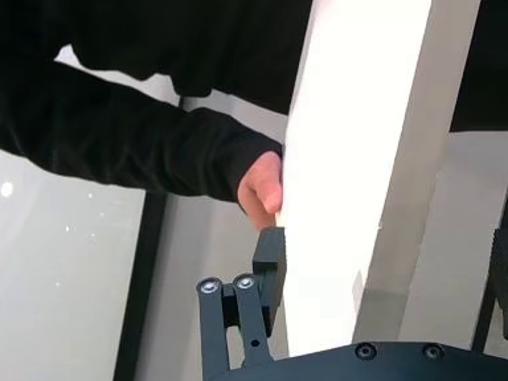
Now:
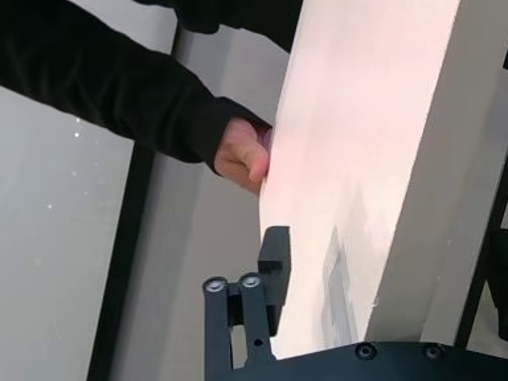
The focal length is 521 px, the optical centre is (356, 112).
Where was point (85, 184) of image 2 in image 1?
[105, 201]
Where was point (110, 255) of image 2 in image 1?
[130, 270]
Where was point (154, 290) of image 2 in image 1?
[173, 303]
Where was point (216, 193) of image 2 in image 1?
[231, 207]
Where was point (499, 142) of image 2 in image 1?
[507, 148]
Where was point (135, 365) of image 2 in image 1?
[157, 379]
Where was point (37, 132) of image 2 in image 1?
hidden
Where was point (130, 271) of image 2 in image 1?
[150, 286]
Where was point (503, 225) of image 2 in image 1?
out of view
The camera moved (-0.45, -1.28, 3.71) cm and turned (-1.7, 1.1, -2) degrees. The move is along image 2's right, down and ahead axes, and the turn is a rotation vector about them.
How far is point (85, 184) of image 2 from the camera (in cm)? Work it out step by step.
Match in image 1: (105, 201)
Lens distortion: small
Without the rotation = (105, 201) rotated by (1.7, -1.1, 2) degrees = (91, 177)
Shift in y = 177 - 184 = -7 px, too small to triangulate
Depth ≈ 130.0 cm
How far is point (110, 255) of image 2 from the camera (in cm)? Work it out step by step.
Match in image 1: (130, 270)
Lens distortion: small
Without the rotation = (130, 270) rotated by (1.7, -1.1, 2) degrees = (115, 246)
Shift in y = 246 - 255 = -9 px, too small to triangulate
Depth ≈ 133.9 cm
